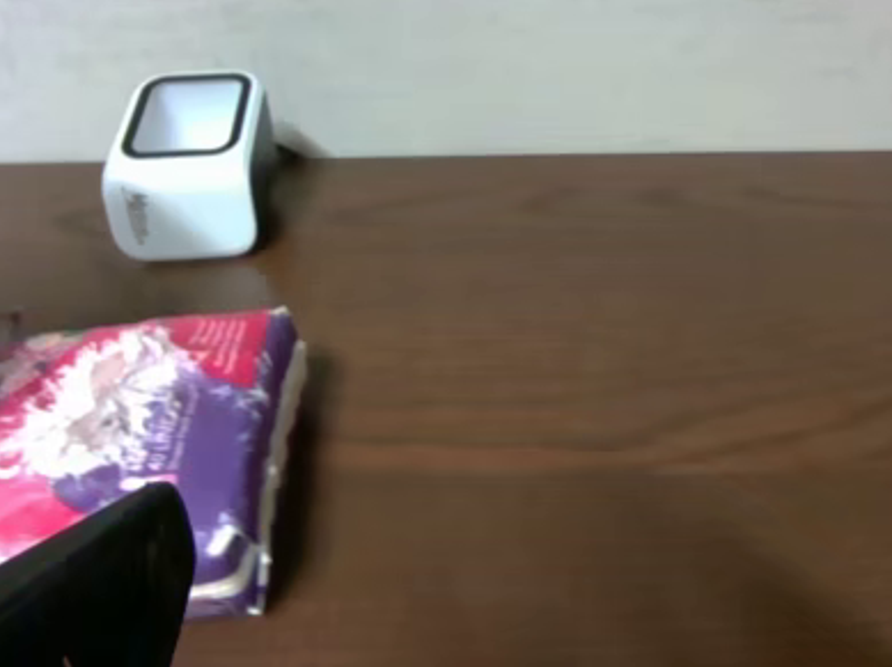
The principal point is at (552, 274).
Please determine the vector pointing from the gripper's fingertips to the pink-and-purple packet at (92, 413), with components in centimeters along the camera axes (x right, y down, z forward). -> (-16.5, 1.5, 17.0)
